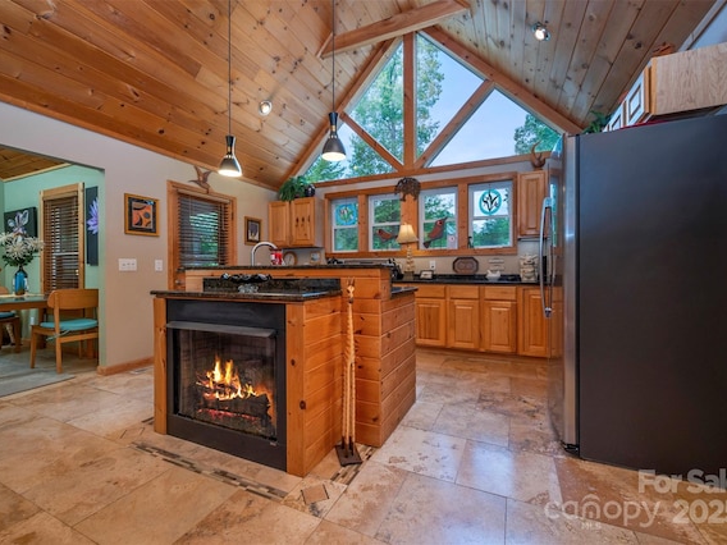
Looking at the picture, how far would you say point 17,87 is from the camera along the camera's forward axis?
2.65m

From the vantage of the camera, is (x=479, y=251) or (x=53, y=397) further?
(x=479, y=251)

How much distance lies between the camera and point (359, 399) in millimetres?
2043

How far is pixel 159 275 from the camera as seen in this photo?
386cm

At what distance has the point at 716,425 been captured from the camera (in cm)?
161

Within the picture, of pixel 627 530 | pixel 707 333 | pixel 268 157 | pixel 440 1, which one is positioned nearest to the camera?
pixel 627 530

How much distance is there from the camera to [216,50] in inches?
132

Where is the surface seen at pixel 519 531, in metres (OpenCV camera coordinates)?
(0.63, 1.04, 1.31)

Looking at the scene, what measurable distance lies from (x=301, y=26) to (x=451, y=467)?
4.56m

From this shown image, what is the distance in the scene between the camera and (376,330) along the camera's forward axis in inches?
77.9

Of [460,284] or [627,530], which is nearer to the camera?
[627,530]

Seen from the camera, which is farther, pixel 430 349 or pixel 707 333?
pixel 430 349

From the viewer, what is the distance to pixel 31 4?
2323 mm

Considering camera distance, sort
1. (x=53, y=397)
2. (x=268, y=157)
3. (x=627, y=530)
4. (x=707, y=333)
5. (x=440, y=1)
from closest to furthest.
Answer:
(x=627, y=530) < (x=707, y=333) < (x=53, y=397) < (x=440, y=1) < (x=268, y=157)

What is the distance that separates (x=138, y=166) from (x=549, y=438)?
461 centimetres

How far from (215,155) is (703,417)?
5.15 meters

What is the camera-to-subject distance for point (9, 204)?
15.6 ft

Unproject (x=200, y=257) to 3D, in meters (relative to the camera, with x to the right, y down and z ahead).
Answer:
(-2.25, -0.21, 4.46)

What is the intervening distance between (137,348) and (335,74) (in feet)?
14.4

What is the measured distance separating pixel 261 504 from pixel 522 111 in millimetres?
4929

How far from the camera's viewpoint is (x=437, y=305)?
13.4 ft

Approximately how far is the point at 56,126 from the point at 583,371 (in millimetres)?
4619

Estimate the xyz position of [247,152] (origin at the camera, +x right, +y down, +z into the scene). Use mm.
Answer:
(-1645, -1703, 4600)
